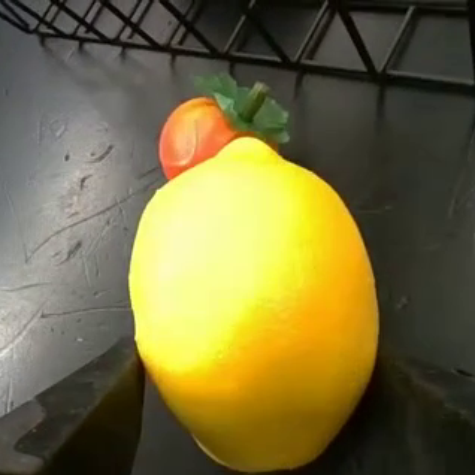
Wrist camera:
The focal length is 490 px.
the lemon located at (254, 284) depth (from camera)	8.5 cm
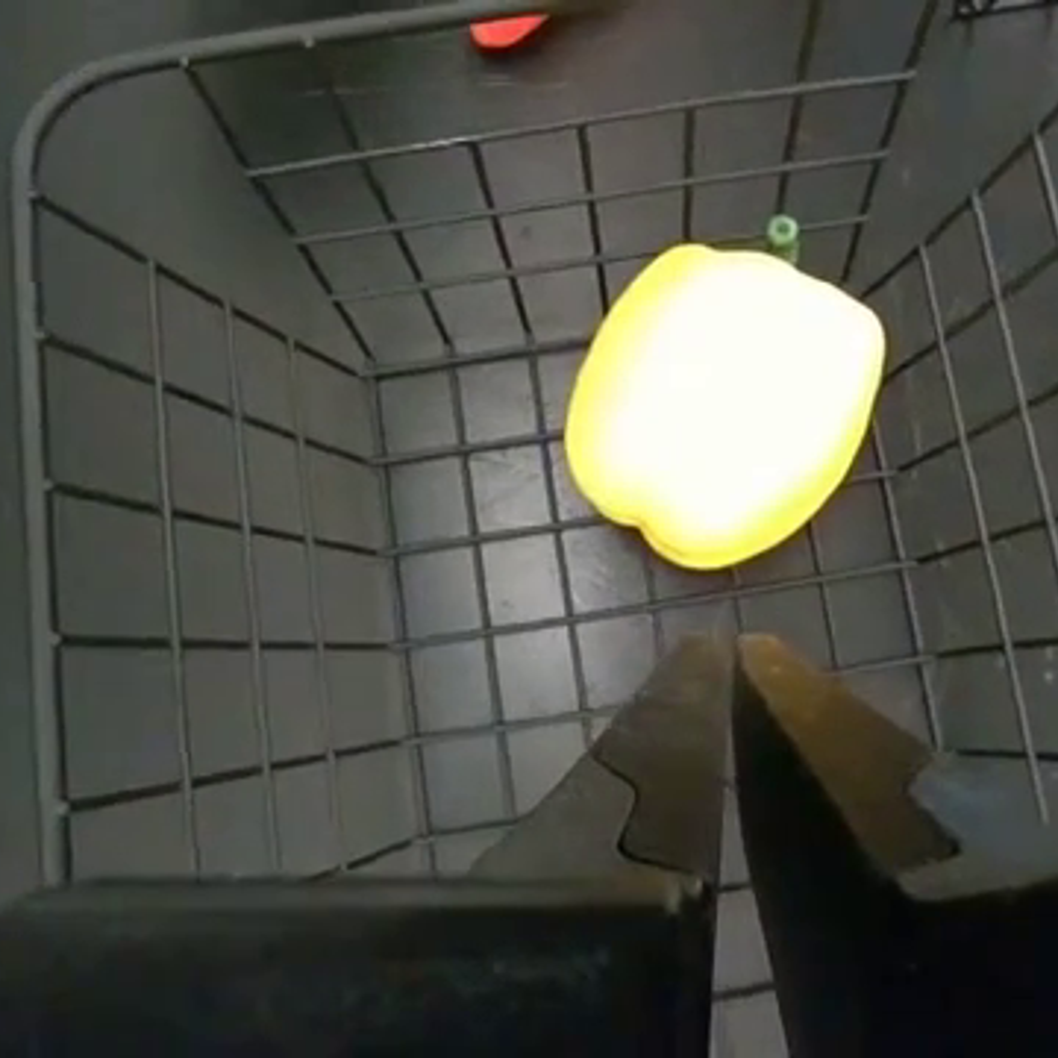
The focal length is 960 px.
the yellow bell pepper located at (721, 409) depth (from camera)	22.5 cm
